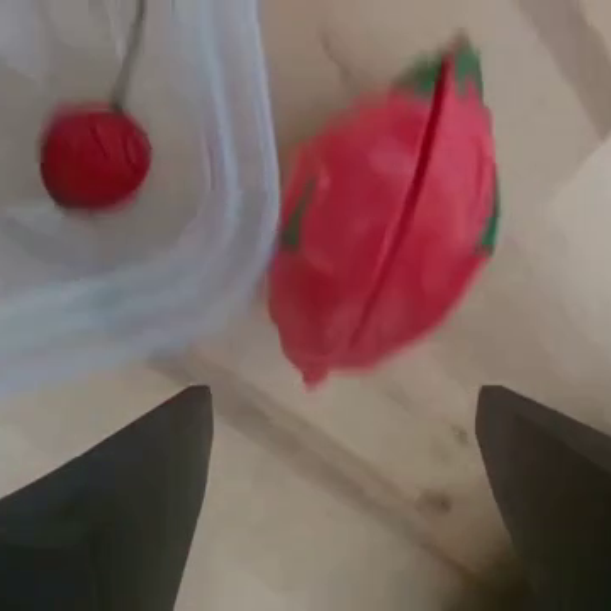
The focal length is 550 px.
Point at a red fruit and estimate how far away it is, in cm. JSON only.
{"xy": [95, 145], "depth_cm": 11.9}
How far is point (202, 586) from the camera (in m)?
0.177
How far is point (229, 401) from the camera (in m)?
0.158
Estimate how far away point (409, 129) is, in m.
0.106
